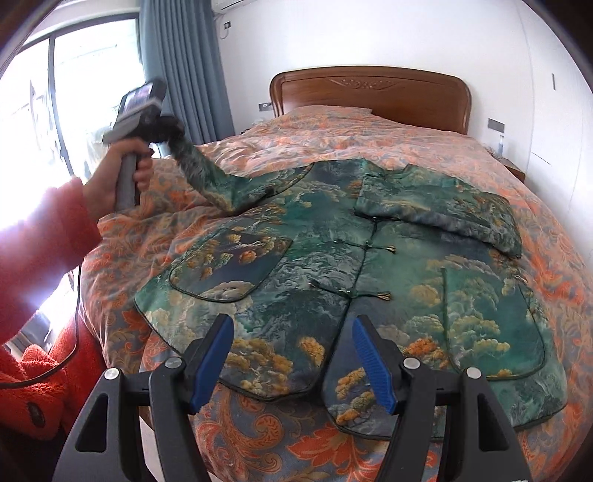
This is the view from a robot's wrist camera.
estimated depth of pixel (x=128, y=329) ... 25 centimetres
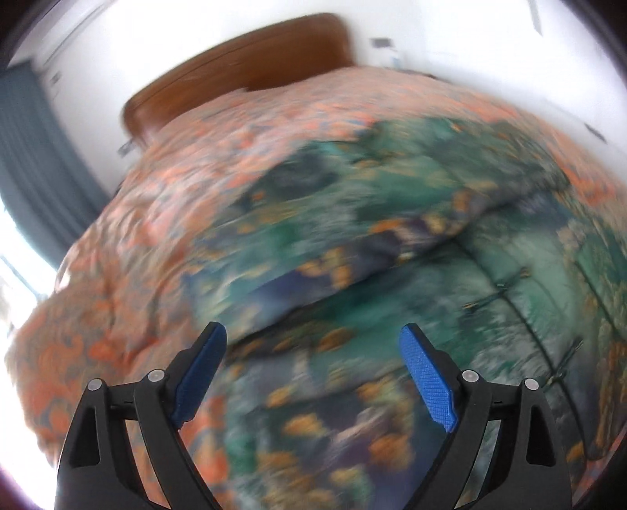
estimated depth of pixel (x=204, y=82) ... 122 centimetres
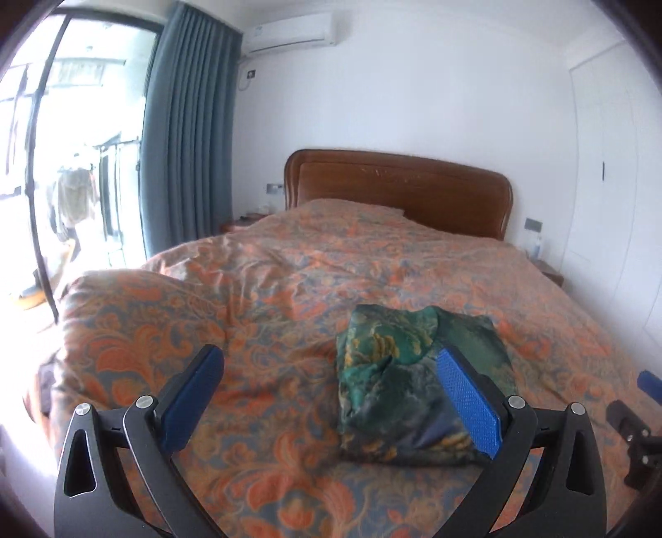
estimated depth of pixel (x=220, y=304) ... 55 centimetres
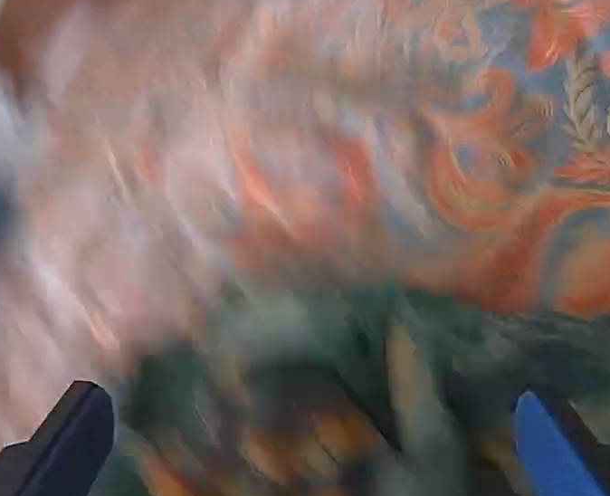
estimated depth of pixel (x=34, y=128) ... 216 centimetres
